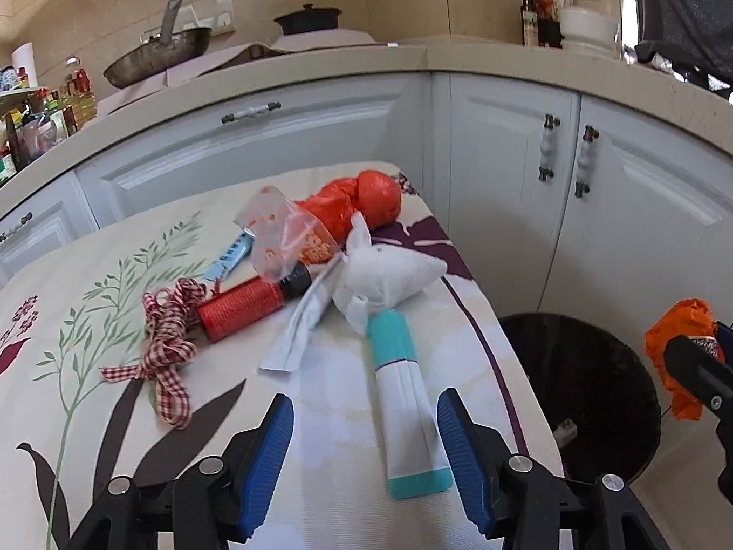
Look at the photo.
Measured in 3D, the distance from the teal-and-white tube at (403, 387) to the red spool at (246, 309) is 9.6 centimeters.
Measured across, the red spool at (246, 309) comes to 2.3 centimeters.
Measured point to point, the flower-print tablecloth at (90, 387) and the bin at (575, 387) are 55.6 centimeters apart.
In this image, the depth of the gingham ribbon at (171, 344) is roughly 15.1 centimeters.
The depth at the red-orange bag roll at (360, 201) is 22.7 centimeters.
